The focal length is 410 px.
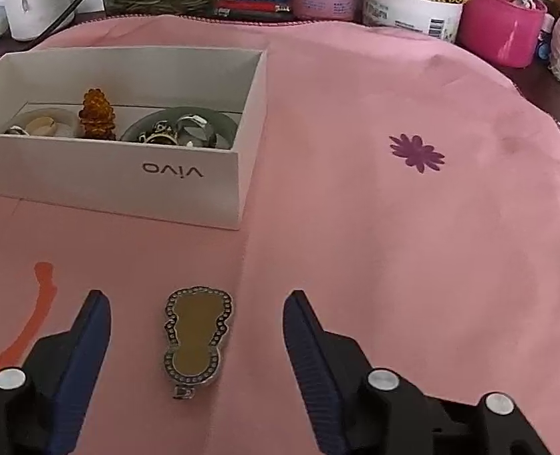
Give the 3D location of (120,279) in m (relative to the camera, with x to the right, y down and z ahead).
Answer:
(-0.069, 0.024, 0.169)

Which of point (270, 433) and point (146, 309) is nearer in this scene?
point (270, 433)

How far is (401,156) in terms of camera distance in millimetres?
230

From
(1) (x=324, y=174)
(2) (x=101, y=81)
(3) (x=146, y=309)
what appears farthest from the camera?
(2) (x=101, y=81)

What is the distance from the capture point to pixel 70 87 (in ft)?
0.786

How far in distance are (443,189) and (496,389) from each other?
0.111 metres

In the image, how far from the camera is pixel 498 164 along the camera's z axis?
231 millimetres

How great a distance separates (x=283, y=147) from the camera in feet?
0.751

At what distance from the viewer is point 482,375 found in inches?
5.82

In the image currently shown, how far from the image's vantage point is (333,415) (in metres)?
0.072

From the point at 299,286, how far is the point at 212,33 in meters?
0.230

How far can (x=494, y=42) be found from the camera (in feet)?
1.071

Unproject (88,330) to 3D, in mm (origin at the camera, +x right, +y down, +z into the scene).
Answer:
(-43, 25, 85)

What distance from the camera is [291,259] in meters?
0.181

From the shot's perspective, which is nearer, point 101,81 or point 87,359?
point 87,359

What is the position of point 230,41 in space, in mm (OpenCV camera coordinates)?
(-35, -148, 302)

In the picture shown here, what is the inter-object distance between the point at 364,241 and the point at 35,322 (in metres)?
0.152

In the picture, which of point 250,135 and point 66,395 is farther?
point 250,135

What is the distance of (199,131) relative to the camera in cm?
20.3

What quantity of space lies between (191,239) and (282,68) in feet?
0.539

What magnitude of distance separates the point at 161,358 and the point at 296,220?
8.8cm

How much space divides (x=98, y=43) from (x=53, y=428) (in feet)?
1.032

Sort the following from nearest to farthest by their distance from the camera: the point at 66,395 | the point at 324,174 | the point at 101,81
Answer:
the point at 66,395 < the point at 324,174 < the point at 101,81
